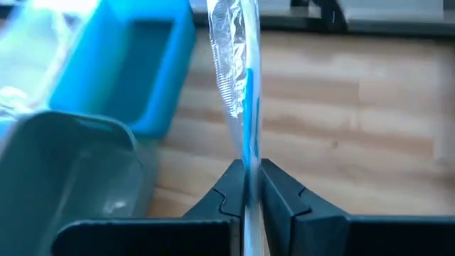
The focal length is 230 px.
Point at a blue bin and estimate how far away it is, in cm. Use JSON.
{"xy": [122, 80], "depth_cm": 32.9}
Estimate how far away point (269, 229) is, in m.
0.080
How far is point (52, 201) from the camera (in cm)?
27.1
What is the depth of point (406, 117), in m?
0.245
